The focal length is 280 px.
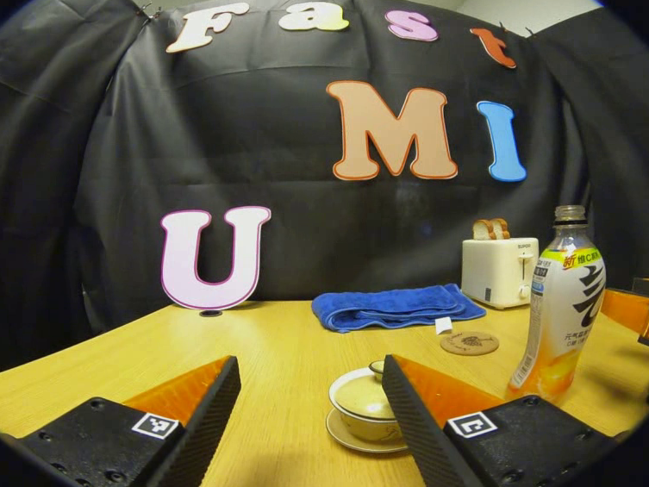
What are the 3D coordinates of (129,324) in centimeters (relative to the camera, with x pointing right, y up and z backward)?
(-37.3, -18.2, -41.5)

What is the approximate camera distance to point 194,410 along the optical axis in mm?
79

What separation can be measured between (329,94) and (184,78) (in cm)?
46.1

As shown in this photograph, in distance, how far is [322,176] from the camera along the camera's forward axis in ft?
2.124

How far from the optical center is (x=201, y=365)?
11.64 inches

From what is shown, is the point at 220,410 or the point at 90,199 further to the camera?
the point at 90,199

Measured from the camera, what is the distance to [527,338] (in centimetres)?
30.7

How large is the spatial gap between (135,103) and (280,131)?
1.523ft

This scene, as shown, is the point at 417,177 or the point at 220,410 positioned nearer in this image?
the point at 220,410

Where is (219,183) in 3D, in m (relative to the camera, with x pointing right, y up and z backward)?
(-0.268, 0.174, -0.652)

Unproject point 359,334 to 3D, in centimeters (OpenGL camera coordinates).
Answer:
(6.0, -17.1, -43.6)

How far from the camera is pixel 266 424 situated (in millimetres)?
188

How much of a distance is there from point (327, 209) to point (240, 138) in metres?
0.312

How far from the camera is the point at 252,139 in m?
0.644

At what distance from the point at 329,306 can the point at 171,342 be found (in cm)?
29.5

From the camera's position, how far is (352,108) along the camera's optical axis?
2.041 ft

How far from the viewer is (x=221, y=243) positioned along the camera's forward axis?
0.655 meters

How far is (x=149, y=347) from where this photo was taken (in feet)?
1.067

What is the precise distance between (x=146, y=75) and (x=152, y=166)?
369 mm

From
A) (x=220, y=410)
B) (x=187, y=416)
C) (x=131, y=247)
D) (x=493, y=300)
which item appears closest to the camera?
(x=187, y=416)

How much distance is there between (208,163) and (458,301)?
705 mm

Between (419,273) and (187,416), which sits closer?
(187,416)

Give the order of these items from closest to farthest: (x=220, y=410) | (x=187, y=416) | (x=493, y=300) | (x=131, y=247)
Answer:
(x=187, y=416)
(x=220, y=410)
(x=493, y=300)
(x=131, y=247)
